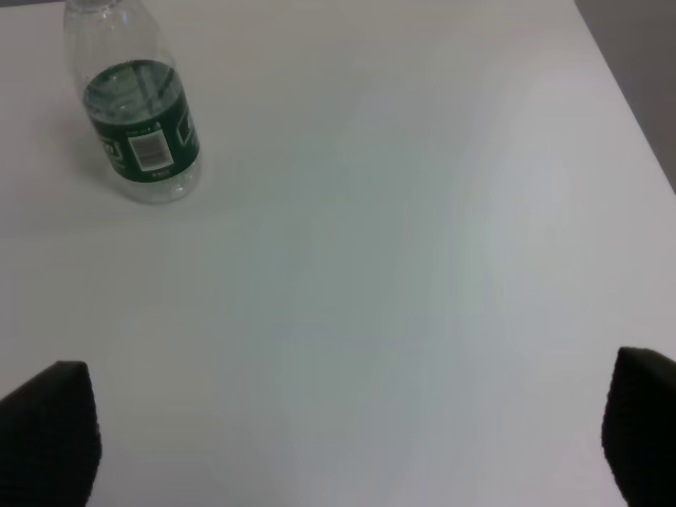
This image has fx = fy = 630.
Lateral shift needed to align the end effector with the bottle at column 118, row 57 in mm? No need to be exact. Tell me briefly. Should be 123mm to the left.
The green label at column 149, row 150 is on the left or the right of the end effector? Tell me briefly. Left, I think.
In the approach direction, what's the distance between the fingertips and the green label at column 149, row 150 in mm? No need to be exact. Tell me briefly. Roughly 289mm.
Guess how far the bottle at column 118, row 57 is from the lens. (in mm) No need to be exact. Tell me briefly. Looks like 354mm.
